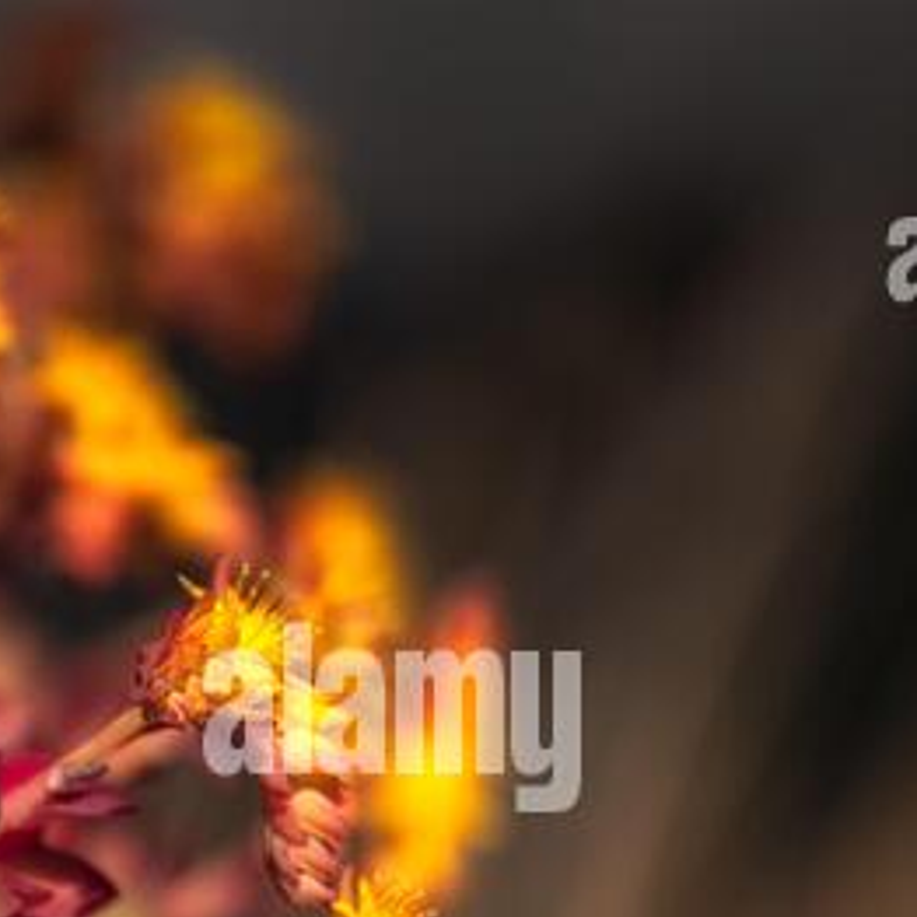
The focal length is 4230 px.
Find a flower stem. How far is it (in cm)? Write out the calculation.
Position in the image: (78, 764)
Edge pixels: (5, 820), (145, 715)
Apparent span = sqrt((145 - 5)^2 + (820 - 715)^2) = 175 px
True span: about 1.2 cm
Depth = focal length * true span / apparent span = 4230 * 1.2 / 175 = 29.0 cm
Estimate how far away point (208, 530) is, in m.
0.361
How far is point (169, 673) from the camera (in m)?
0.288
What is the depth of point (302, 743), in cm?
29.0
